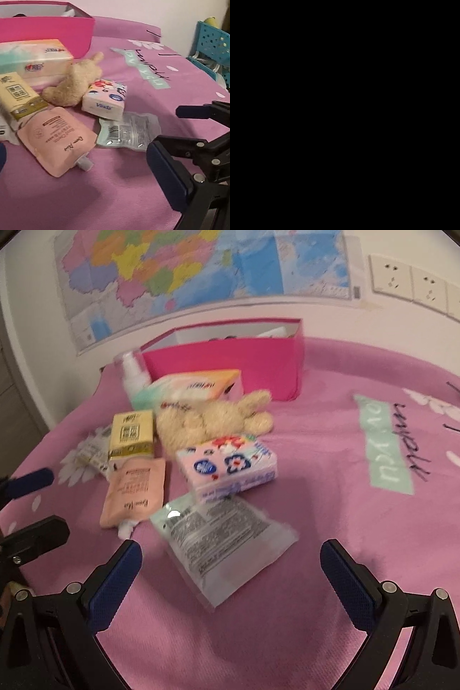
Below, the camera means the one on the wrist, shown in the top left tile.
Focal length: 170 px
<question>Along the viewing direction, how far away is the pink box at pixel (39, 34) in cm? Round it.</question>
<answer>approximately 25 cm</answer>
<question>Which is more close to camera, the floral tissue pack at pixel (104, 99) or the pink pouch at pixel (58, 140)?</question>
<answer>the pink pouch</answer>
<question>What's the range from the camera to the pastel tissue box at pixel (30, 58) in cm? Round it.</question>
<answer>approximately 20 cm</answer>
